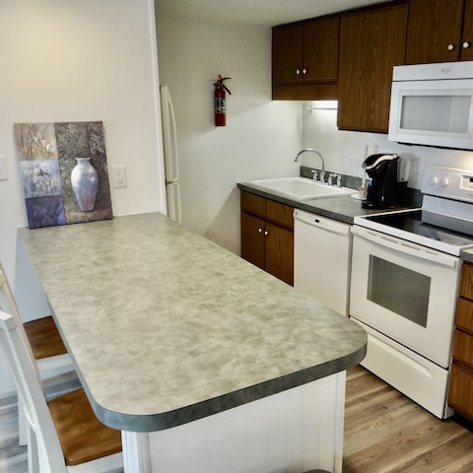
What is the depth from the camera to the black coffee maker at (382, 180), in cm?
310.2
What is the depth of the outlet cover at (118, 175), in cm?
274.8
